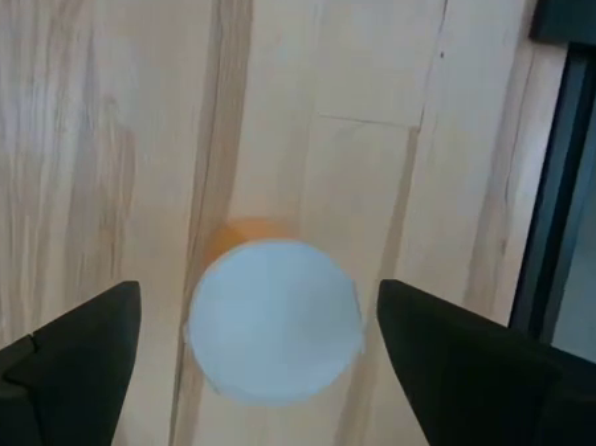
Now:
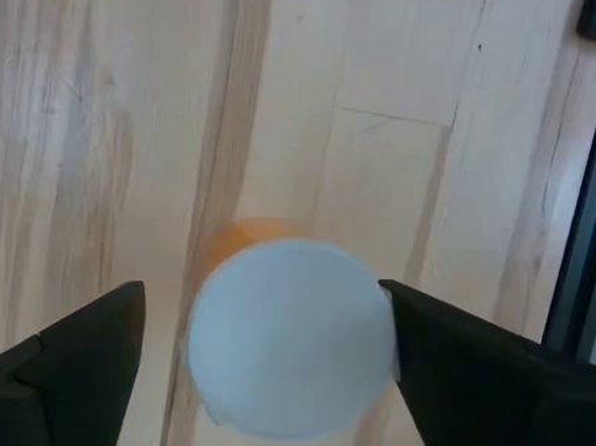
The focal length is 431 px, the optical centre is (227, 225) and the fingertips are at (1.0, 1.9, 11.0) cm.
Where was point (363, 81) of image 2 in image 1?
[337, 91]
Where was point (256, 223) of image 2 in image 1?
[247, 222]
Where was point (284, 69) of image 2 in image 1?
[266, 84]
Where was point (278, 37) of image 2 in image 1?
[260, 56]
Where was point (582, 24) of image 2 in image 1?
[534, 31]
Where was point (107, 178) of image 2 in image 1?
[114, 187]
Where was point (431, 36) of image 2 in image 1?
[397, 48]
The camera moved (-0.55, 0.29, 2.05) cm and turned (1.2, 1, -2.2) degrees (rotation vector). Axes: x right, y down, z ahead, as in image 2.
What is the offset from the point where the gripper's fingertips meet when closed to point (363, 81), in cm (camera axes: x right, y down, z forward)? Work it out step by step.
Match in image 1: (337, 91)
Lens distortion: small
With the camera's turn undone = (337, 91) rotated by (-1.2, -1, 2.2) degrees = (333, 106)
Disparity in x = 333 - 363 = -30 px
Pixels from centre = 333 - 227 = 106 px
Depth = (focal length * move right - pixels from centre * move ahead) / disparity = (431 * (-0.55) - 106 * 2.05) / (-30) = (-237.05 - 217.3) / (-30) = -454.35 / (-30) = 15.1 cm
Right of the camera = (x - centre x) * depth / focal length = (363 - 227) * 15.1 / 431 = 4.8 cm
Down from the camera = (y - centre y) * depth / focal length = (81 - 225) * 15.1 / 431 = -5.0 cm
Offset = (right, down, depth) - fingertips = (4.8, -5.0, 15.1) - (1.0, 1.9, 11.0) = (3.8, -6.9, 4.1) cm
Between the fingers? no
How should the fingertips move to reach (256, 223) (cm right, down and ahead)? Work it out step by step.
Match in image 1: (247, 222)
Lens distortion: small
With the camera's turn undone = (247, 222) rotated by (-1.2, -1, 2.2) degrees = (239, 232)
Disparity in x = 239 - 256 = -17 px
Pixels from centre = 239 - 227 = 12 px
Depth = (focal length * move right - pixels from centre * move ahead) / disparity = (431 * (-0.55) - 12 * 2.05) / (-17) = (-237.05 - 24.6) / (-17) = -261.65 / (-17) = 15.4 cm
Right of the camera = (x - centre x) * depth / focal length = (256 - 227) * 15.4 / 431 = 1.0 cm
Down from the camera = (y - centre y) * depth / focal length = (223 - 225) * 15.4 / 431 = -0.1 cm
Offset = (right, down, depth) - fingertips = (1.0, -0.1, 15.4) - (1.0, 1.9, 11.0) = (0.0, -2.0, 4.4) cm
Between the fingers? no
